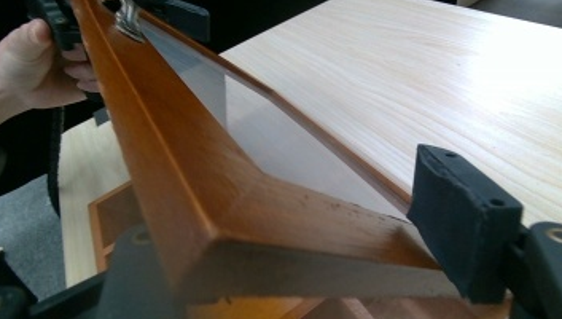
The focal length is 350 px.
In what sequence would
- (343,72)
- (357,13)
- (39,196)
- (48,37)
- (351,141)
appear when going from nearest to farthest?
(48,37) < (351,141) < (343,72) < (357,13) < (39,196)

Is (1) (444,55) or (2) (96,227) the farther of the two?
(1) (444,55)

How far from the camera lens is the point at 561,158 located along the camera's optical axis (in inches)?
10.80

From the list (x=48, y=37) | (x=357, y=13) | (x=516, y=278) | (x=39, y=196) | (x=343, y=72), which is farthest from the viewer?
(x=39, y=196)

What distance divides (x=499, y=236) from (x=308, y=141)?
0.29 meters

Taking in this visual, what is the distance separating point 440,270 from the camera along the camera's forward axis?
9.3 cm

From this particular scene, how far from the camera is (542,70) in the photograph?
13.97 inches

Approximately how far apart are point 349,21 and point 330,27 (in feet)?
0.11

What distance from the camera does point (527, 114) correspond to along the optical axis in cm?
31.8

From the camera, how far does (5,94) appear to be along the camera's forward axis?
33.4cm

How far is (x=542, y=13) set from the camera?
1772 mm

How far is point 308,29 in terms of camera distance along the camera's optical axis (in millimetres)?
578

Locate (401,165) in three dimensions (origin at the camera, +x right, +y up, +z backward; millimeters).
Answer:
(114, -5, -318)

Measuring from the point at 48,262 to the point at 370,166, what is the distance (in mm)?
1472

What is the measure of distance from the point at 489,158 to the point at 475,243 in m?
0.26

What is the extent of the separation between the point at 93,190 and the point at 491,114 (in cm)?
44.7

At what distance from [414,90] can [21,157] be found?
1.53 m

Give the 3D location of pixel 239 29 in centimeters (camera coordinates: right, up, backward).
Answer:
(-13.5, 42.9, -113.9)

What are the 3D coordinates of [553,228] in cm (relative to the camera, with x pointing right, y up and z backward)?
(5.5, -1.4, -6.6)

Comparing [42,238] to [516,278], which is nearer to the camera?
[516,278]

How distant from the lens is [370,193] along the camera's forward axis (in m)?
0.30

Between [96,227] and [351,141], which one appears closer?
[96,227]

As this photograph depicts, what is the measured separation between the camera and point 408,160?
0.32 metres
